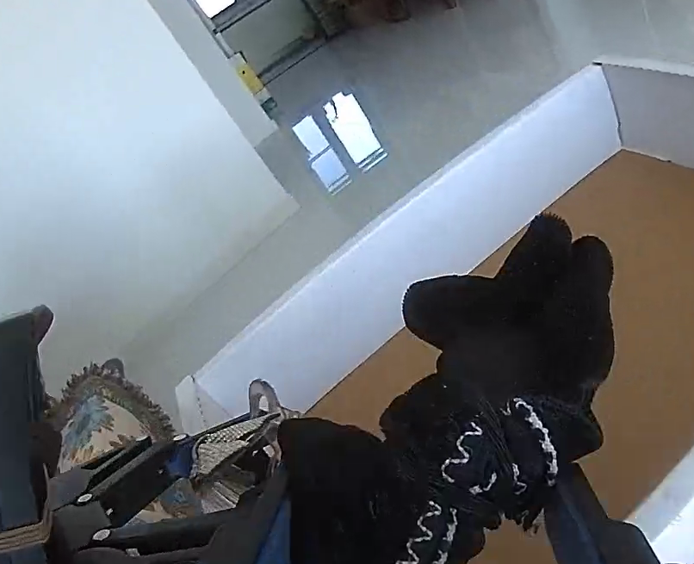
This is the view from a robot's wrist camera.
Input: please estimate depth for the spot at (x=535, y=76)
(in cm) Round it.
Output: 206 cm
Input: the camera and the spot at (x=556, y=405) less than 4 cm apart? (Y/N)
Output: N
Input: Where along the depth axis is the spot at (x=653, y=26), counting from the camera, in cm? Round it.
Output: 191 cm
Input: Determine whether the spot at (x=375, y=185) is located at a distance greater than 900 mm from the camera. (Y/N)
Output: Y
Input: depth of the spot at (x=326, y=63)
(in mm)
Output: 4273 mm
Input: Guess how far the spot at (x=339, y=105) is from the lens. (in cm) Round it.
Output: 308 cm
